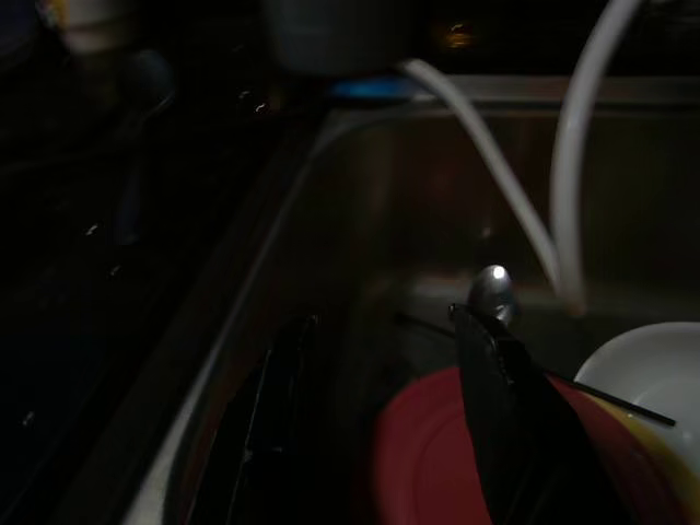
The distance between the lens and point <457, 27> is 13 in.
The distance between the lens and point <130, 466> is 6 in.
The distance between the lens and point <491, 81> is 12 in.
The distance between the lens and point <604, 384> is 12 in.
